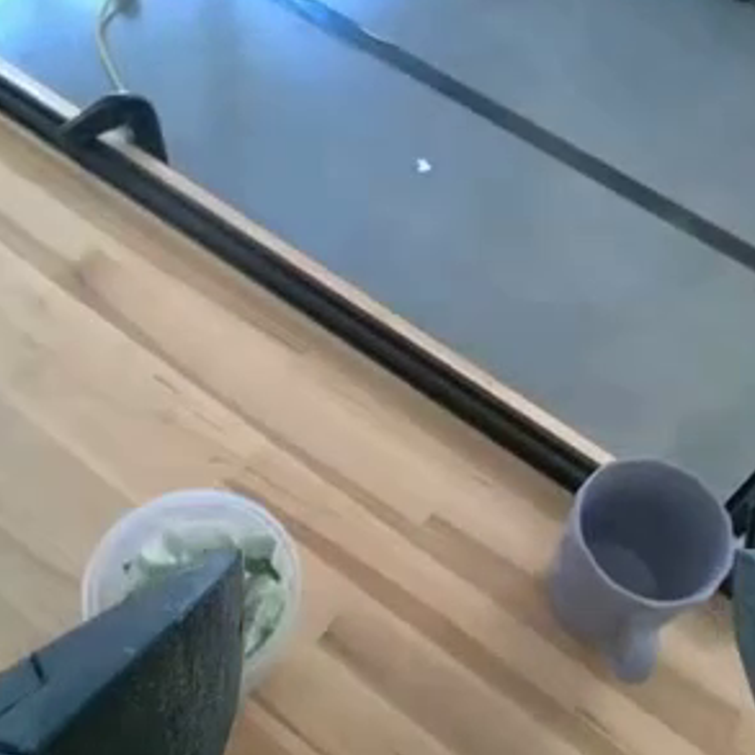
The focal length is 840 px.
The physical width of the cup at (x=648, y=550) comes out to 11.4 cm.
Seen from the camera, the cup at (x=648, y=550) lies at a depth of 50.0 cm.
